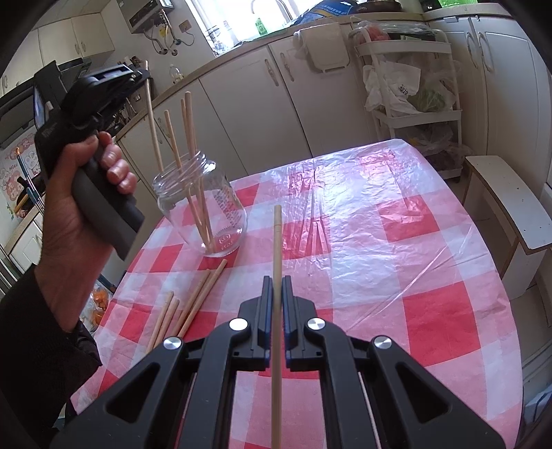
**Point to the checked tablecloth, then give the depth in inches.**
380,259, 7 in

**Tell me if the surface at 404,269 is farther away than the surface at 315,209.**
no

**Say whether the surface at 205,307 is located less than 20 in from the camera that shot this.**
yes

